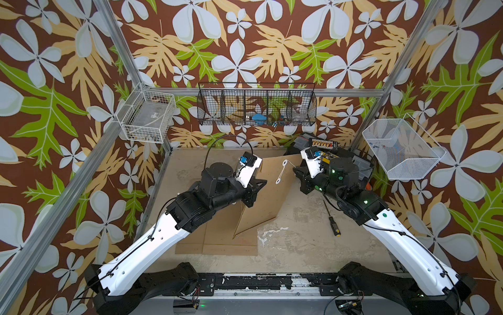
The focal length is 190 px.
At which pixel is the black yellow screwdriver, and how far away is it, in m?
(335, 228), 0.882 m
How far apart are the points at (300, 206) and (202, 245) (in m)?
0.508
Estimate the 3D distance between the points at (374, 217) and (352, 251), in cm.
49.3
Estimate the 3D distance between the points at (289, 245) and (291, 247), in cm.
1.3
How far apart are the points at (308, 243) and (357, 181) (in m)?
0.473
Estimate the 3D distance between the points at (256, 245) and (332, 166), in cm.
53.3
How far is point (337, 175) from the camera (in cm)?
50.3
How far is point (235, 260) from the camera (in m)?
0.825
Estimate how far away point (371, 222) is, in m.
0.456
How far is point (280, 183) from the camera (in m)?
0.674
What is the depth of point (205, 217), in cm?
44.5
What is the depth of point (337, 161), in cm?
51.7
